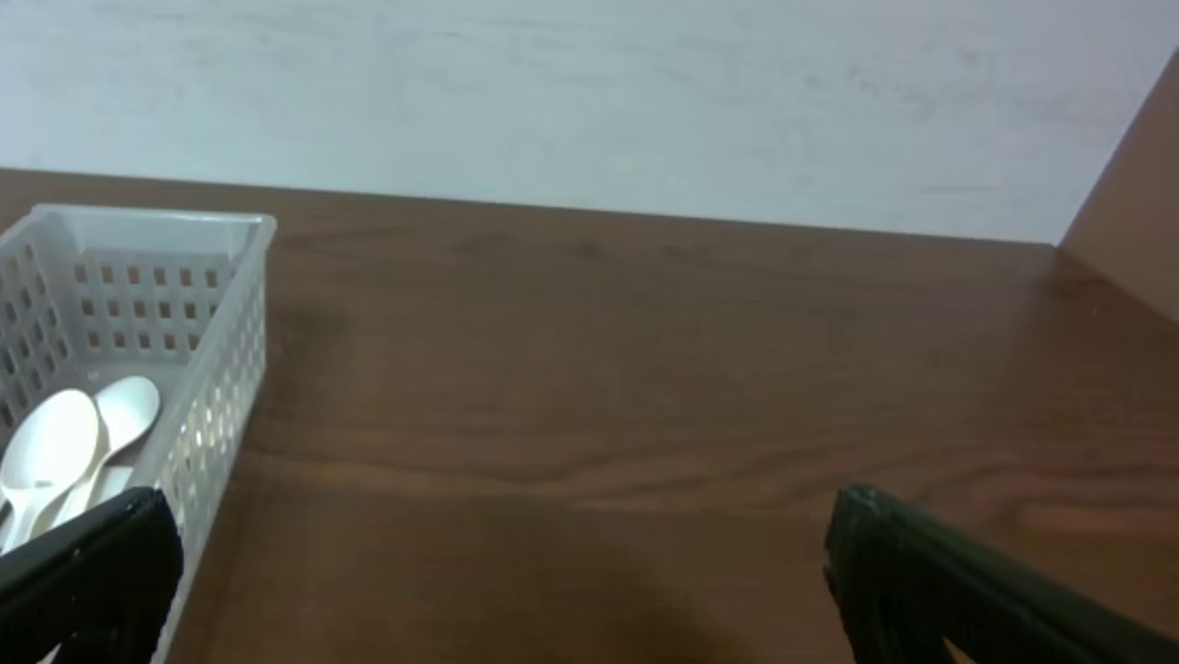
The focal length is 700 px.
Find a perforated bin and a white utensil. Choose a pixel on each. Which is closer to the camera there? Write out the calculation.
Perforated bin: pixel (107, 293), depth ≈ 36.5 cm
White utensil: pixel (52, 451), depth ≈ 30.6 cm
Comparison: 30.6 < 36.5
Closer: white utensil
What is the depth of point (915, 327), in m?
0.493
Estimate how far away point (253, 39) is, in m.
0.537
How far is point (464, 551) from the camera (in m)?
0.299
